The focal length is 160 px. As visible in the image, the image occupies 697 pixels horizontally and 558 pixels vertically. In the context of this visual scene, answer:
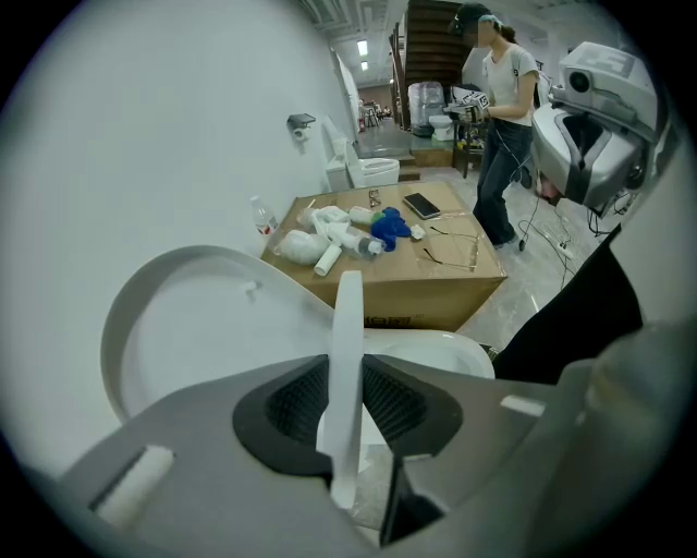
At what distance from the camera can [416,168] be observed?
2017 millimetres

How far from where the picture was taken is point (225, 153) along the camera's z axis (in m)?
0.414

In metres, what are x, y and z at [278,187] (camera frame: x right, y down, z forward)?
(-0.322, -0.428, 0.715)

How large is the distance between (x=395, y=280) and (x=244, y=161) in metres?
0.696

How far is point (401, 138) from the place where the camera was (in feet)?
8.584

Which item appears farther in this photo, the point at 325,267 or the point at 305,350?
the point at 325,267

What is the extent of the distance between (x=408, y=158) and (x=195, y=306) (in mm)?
2809

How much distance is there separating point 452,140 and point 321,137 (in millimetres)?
2419

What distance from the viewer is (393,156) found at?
7.010 feet

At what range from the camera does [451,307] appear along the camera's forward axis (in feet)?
1.511

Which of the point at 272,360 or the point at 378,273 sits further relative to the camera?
the point at 378,273

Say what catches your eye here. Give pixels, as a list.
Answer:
- white plastic toilet seat (350, 294)

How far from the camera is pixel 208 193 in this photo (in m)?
0.383

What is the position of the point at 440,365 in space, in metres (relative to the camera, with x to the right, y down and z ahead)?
(0.327, 0.307, 0.468)

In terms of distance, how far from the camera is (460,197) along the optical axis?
557 mm

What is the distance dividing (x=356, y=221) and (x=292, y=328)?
42.1 cm

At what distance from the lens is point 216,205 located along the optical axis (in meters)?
0.415

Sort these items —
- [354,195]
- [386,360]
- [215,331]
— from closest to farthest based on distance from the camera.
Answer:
[386,360], [215,331], [354,195]
